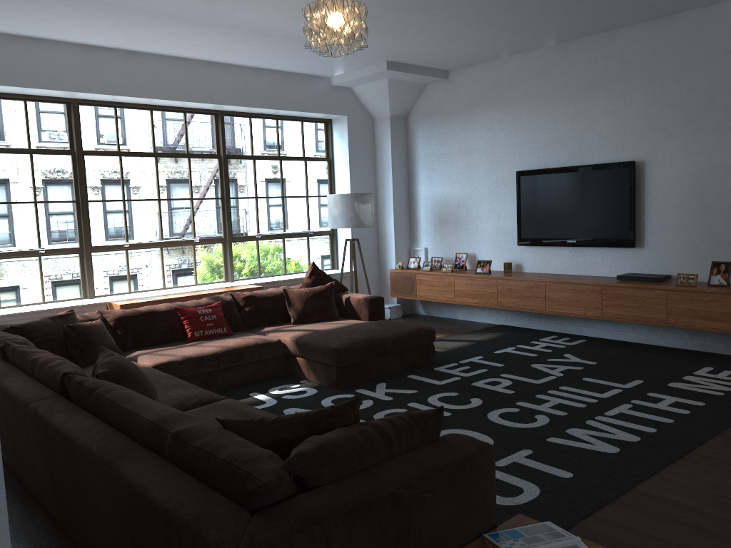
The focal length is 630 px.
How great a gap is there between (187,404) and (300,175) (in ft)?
15.5

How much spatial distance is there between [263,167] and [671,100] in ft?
14.3

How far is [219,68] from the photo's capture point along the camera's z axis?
668 centimetres

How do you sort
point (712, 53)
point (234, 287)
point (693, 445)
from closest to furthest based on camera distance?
point (693, 445) → point (712, 53) → point (234, 287)

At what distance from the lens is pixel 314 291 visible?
6087 mm

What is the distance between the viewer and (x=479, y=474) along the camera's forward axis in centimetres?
215

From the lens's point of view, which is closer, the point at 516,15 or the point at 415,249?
the point at 516,15

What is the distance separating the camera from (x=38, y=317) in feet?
18.5

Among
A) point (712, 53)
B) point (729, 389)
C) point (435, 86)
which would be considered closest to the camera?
point (729, 389)

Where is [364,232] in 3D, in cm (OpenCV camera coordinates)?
(-1, -53, 814)

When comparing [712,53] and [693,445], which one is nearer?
[693,445]

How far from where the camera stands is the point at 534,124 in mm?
6748

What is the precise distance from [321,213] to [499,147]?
2.38m

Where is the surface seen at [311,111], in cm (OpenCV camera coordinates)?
(-64, -192, 750)

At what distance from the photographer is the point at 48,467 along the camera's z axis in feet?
9.02

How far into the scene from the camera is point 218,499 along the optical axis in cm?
186

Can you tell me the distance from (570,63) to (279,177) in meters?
3.48

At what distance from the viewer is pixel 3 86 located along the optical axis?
5388 millimetres

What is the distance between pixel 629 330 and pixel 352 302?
2.72 meters

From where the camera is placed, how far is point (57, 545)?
273 cm

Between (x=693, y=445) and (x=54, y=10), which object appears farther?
(x=54, y=10)

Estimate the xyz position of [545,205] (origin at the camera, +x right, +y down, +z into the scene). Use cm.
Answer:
(189, -72, 666)

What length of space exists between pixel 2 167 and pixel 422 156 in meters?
4.63
